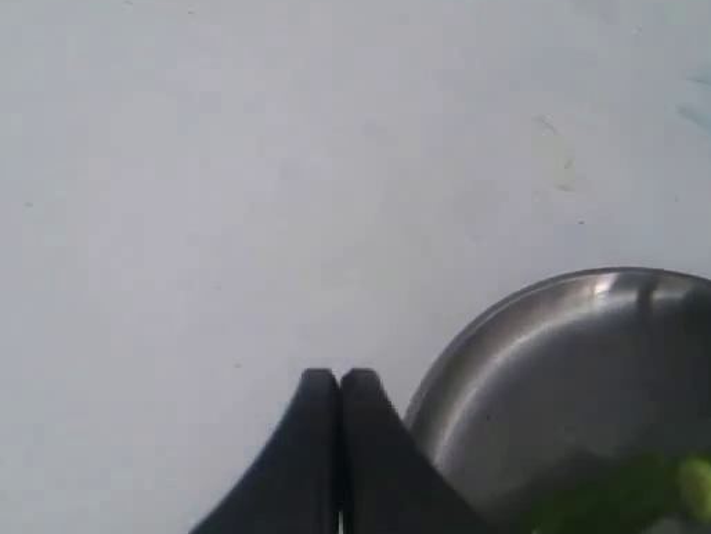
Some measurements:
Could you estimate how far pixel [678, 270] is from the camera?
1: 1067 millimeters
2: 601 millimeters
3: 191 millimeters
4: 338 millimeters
4: 338 millimeters
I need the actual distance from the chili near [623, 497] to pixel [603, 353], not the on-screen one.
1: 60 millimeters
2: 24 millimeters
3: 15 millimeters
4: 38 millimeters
1: 60 millimeters
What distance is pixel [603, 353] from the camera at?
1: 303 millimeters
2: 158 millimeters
1: 303 millimeters
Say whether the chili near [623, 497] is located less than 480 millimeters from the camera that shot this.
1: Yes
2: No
1: Yes
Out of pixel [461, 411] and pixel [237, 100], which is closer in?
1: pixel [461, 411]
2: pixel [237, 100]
1: pixel [461, 411]
